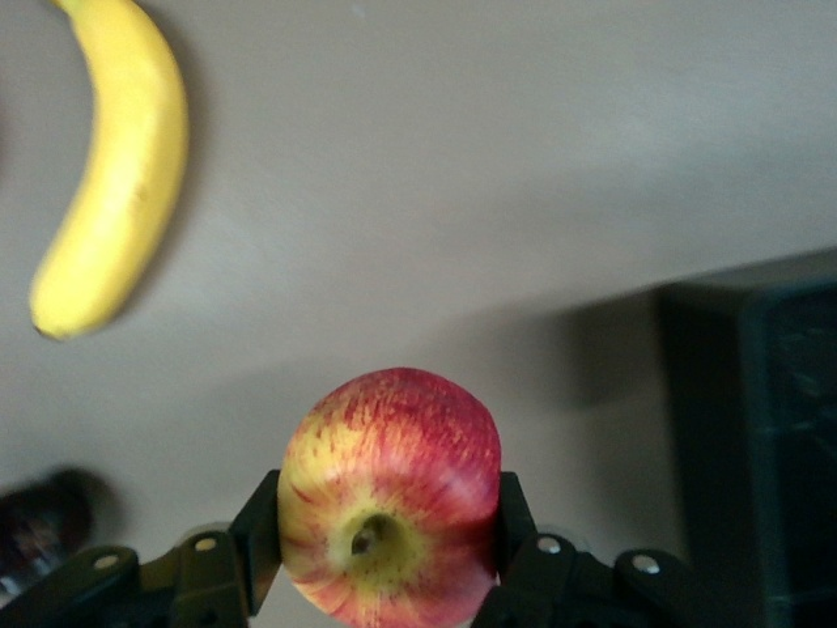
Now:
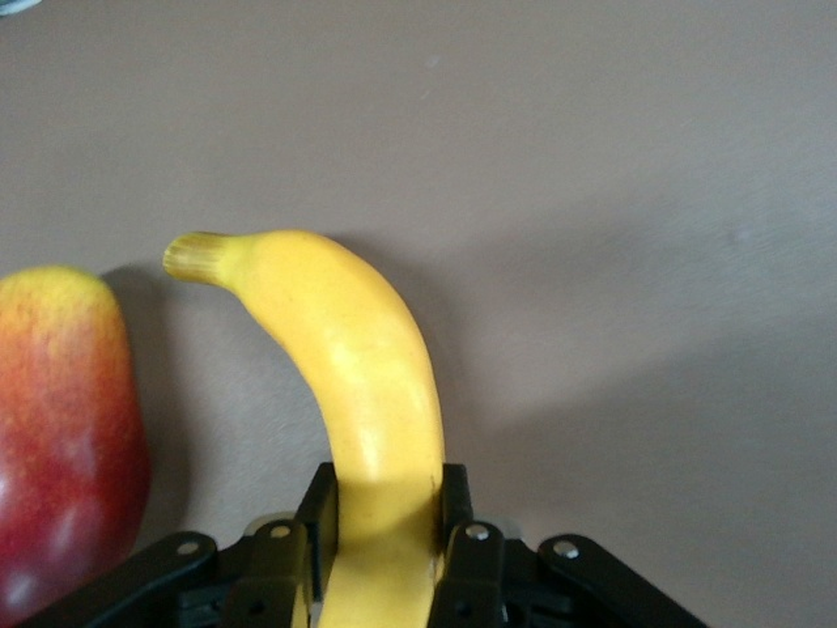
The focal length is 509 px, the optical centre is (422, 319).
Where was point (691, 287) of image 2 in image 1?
[327, 43]
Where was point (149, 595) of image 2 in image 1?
on the gripper
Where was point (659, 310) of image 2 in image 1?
[306, 57]
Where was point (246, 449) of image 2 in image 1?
[28, 131]
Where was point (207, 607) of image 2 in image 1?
on the gripper
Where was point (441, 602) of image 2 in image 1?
on the gripper
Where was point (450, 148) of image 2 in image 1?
out of view
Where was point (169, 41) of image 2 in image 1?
out of view
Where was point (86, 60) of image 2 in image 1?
out of view
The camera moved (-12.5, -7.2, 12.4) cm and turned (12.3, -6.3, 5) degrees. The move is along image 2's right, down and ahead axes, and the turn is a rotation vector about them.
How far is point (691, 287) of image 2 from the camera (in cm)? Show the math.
Same point in image 1: (327, 43)
Lens distortion: small
With the camera's turn undone = (327, 43) rotated by (-12.3, 6.3, -5) degrees = (373, 180)
Disparity in x = 373 - 691 = -318 px
Pixels from centre = 373 - 422 = -49 px
Depth = (focal length · move right - pixels from centre · move ahead) / disparity = (509 · (-12.5) - (-49) · 12.4) / (-318) = (-6362.5 - (-607.6)) / (-318) = -5754.9 / (-318) = 18.1 cm
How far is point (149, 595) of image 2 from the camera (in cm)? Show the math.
Same point in image 1: it moves with the camera, so can't triangulate
Depth ≈ 9.6 cm
